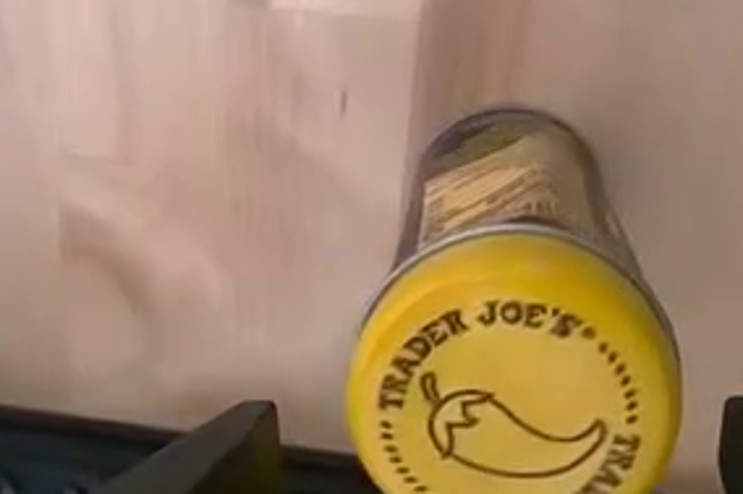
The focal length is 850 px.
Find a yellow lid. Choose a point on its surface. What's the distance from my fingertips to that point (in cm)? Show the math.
Where the fingertips would meet: at (488, 441), depth ≈ 11.0 cm
Yellow lid: at (516, 372), depth ≈ 12.0 cm
Forward = object depth - fingertip depth = 12.0 - 11.0 = 1.0 cm
Right of the fingertips ≈ 0.5 cm
Down from the fingertips ≈ -0.8 cm
Distance = sqrt(forward^2 + right^2 + down^2) = sqrt(1.0^2 + 0.5^2 + (-0.8)^2) = 1.4 cm
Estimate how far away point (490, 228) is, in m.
0.124
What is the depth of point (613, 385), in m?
0.118
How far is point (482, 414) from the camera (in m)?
0.123
